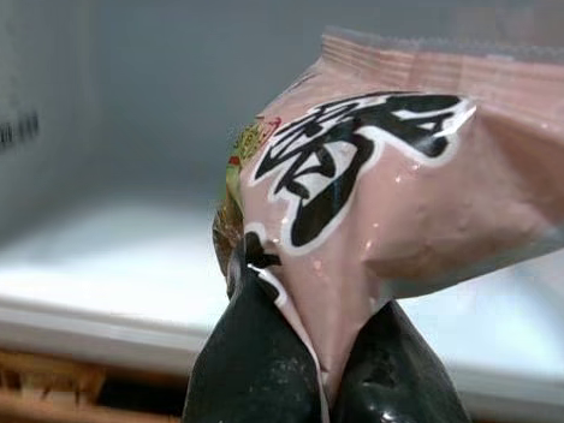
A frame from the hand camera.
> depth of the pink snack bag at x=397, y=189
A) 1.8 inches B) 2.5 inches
B
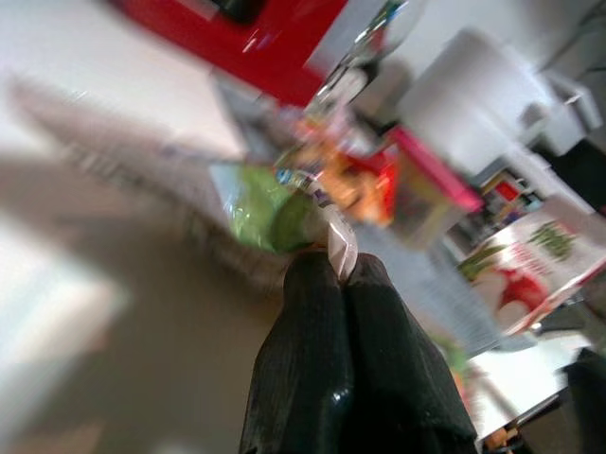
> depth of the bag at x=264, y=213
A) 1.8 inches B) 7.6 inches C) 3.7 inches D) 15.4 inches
C
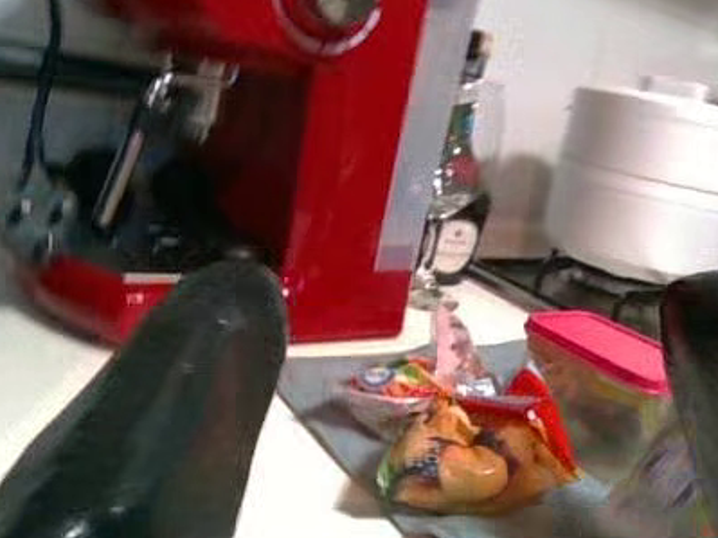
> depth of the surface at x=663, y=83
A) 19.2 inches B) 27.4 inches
B
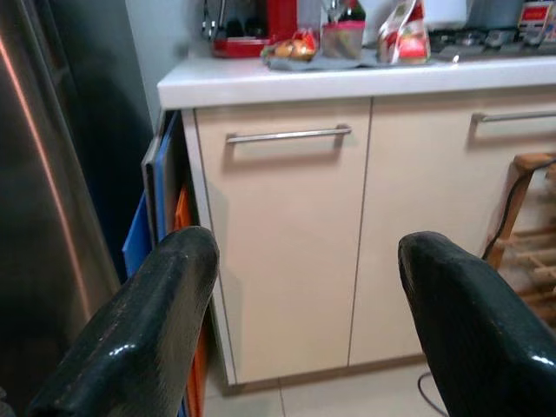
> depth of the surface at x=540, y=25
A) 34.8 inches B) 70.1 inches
A
